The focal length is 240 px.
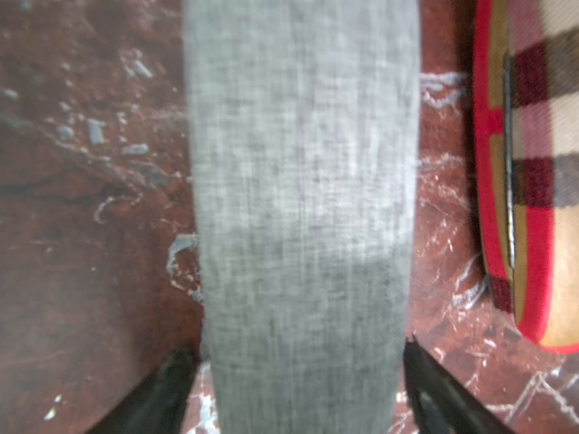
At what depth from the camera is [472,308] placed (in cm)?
12.6

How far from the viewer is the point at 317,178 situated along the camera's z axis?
0.210ft

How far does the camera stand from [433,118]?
0.332 feet

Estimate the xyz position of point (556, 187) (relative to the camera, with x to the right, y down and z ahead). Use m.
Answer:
(0.089, -0.009, 0.078)

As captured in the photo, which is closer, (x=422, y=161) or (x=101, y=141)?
(x=101, y=141)

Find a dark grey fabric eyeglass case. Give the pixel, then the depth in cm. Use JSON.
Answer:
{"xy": [300, 188], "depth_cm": 6.4}

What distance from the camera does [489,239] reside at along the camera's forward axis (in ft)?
0.342

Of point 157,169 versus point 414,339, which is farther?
point 414,339

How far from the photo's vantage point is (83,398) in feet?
0.311

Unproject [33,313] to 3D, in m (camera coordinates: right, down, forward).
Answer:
(-0.087, 0.031, 0.086)

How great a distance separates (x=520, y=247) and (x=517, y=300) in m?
0.024

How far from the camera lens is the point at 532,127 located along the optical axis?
77 millimetres

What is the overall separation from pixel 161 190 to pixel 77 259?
3.6 centimetres

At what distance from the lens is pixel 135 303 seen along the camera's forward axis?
0.302ft

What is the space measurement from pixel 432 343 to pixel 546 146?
9.7 centimetres

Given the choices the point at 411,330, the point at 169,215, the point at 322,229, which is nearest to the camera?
the point at 322,229

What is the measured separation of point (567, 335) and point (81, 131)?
0.195m

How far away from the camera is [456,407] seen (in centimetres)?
6.3
